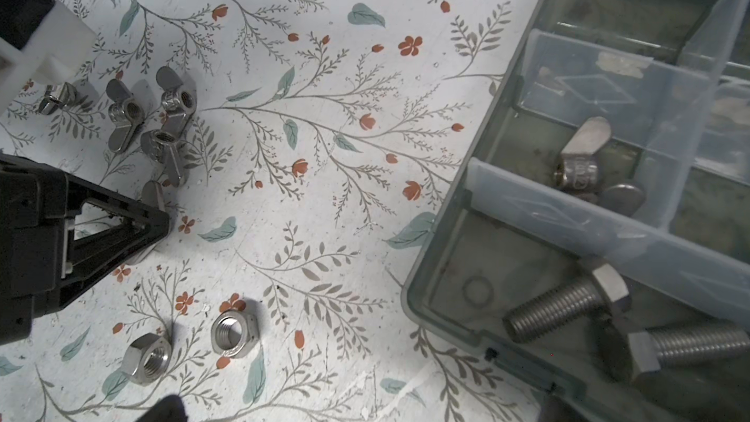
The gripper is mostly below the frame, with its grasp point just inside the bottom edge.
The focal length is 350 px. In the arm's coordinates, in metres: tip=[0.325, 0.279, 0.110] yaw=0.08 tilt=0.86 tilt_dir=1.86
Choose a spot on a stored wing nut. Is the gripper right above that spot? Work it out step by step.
Stored wing nut: pixel (581, 162)
Where the gripper would land: (403, 387)
Error right in the image ~ 0.097 m
Error up in the image ~ 0.097 m
Image right, in the arm's axes = (cos(yaw), sin(yaw)) = (cos(0.08), sin(0.08)) = (0.997, 0.080)
Image up, in the arm's axes = (-sin(yaw), cos(yaw)) = (-0.080, 0.997)
Move = error right * image right + error up * image up = 0.097 * (0.997, 0.080) + 0.097 * (-0.080, 0.997) = (0.089, 0.104) m
New position = tip + move = (0.325, 0.279) + (0.089, 0.104) = (0.414, 0.383) m
Distance to move = sqrt(0.089**2 + 0.104**2) = 0.137 m
Lined up (within 0.02 m)? 0.137 >= 0.02, so no
